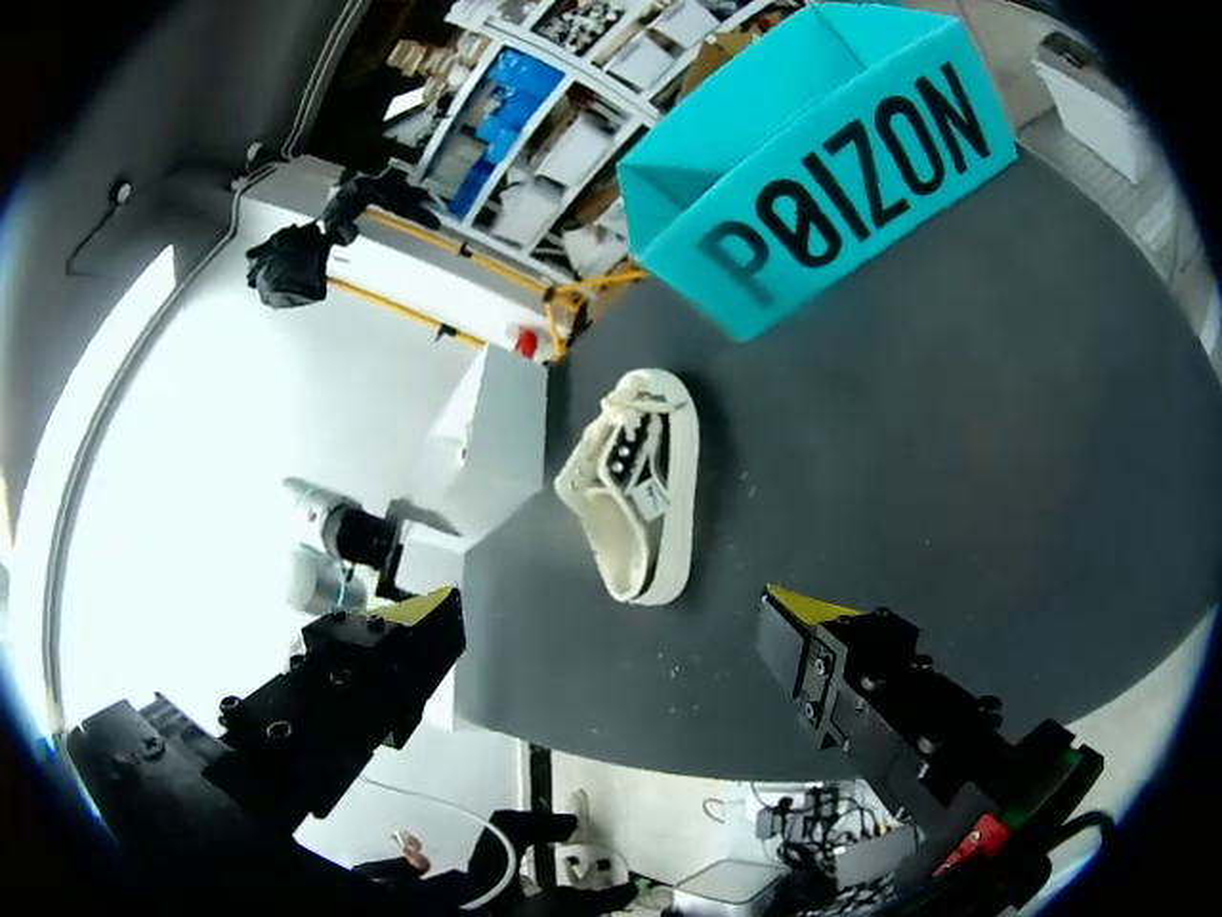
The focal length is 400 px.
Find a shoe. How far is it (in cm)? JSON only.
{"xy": [634, 488], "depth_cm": 36.2}
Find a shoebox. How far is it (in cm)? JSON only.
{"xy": [821, 161], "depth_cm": 21.6}
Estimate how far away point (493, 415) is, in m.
0.66
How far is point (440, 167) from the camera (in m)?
2.11
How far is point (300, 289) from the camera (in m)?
1.11
